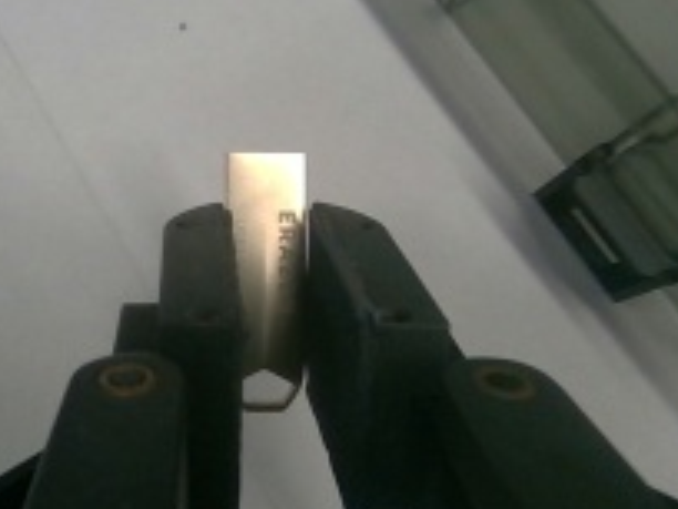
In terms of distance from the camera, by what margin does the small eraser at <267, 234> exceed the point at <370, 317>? approximately 0.027 m
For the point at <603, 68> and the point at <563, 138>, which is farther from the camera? the point at <563, 138>
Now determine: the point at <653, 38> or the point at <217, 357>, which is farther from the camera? the point at <653, 38>
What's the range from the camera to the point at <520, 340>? approximately 0.156 m
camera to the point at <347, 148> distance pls approximately 0.160 m
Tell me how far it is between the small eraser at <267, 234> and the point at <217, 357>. approximately 0.032 m
